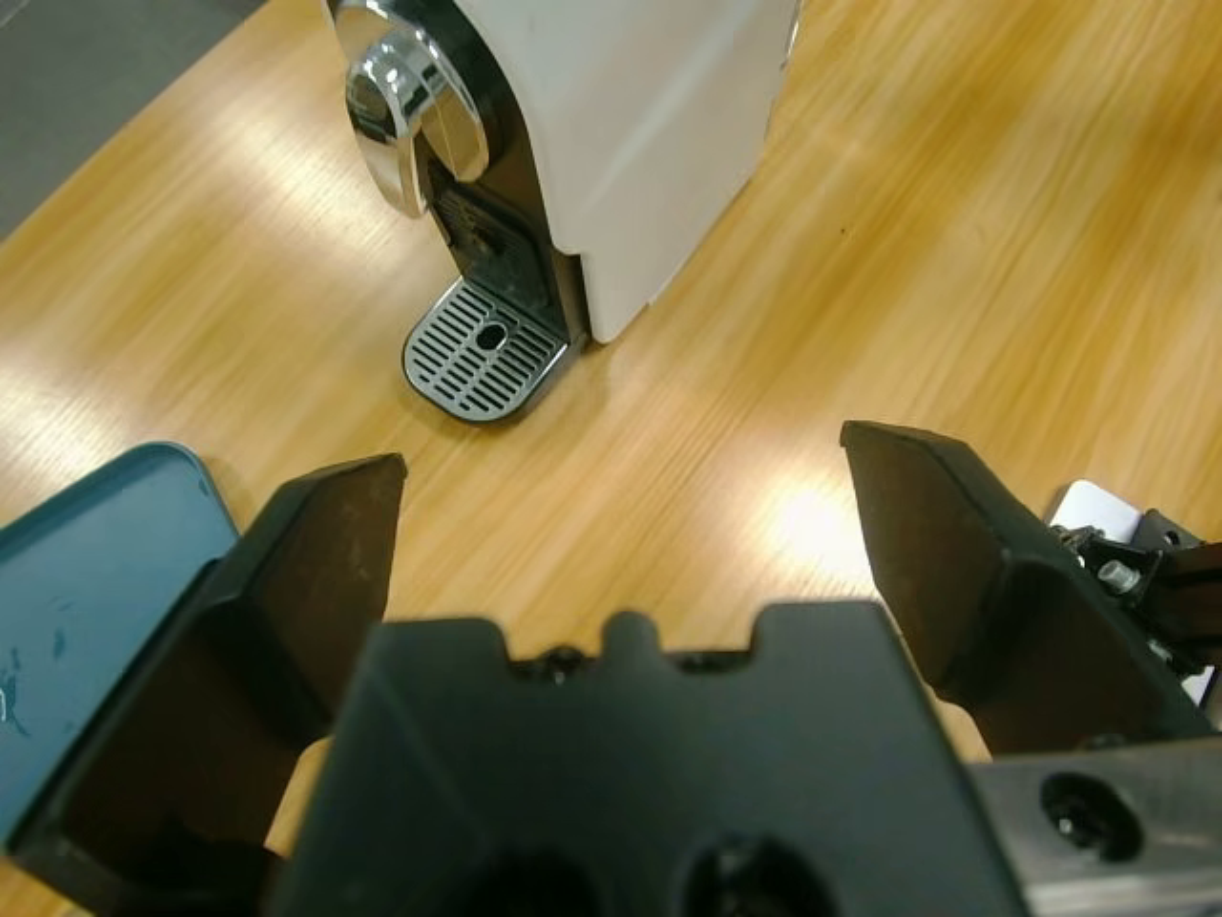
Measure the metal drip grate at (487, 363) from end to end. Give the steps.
Real span: about 8.1 cm
Opposite edges: (423, 321), (531, 393)
Span in pixels = sqrt((531 - 423)^2 + (393 - 321)^2) = 130 px
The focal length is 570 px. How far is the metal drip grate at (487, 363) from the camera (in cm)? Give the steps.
Depth = focal length * real span / span in pixels = 570 * 8.1 / 130 = 35.5 cm
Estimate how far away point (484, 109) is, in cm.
19.3
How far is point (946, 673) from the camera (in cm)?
8.7
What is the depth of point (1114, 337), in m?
0.36
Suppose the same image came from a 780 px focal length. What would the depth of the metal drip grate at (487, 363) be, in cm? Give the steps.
Depth = focal length * real span / span in pixels = 780 * 8.1 / 130 = 48.6 cm
